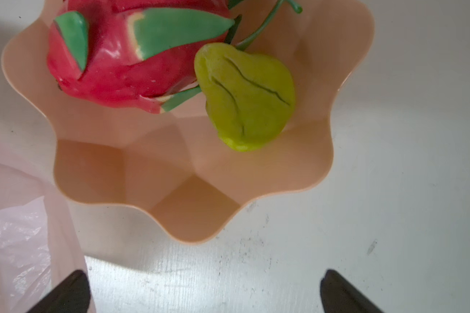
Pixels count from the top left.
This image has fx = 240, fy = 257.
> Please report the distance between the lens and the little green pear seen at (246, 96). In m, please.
~0.154m.
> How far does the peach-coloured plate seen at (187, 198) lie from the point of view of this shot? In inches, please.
~7.6in.
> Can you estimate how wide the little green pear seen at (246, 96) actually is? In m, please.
~0.065m.
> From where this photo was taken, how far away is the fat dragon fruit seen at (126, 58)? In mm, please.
~138mm.
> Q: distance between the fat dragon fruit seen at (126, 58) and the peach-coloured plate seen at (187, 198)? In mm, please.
~107mm.
